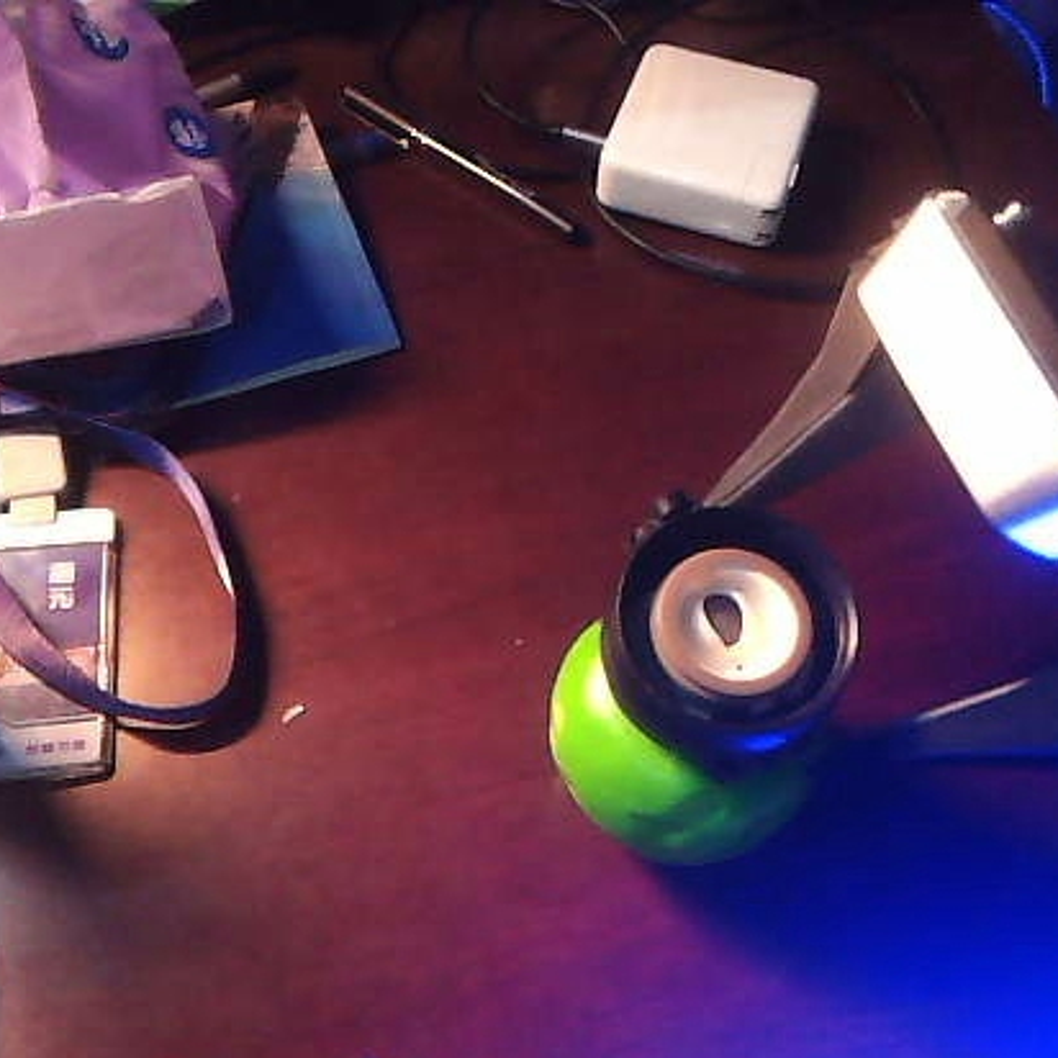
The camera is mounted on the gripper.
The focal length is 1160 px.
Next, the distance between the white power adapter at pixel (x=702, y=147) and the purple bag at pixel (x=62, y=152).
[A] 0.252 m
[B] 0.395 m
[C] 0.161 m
A
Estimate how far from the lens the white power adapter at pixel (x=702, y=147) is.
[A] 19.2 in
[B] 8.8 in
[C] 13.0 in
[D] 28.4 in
A
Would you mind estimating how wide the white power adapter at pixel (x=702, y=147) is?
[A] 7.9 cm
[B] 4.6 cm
A
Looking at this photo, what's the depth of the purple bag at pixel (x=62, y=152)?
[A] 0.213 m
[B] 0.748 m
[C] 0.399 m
C
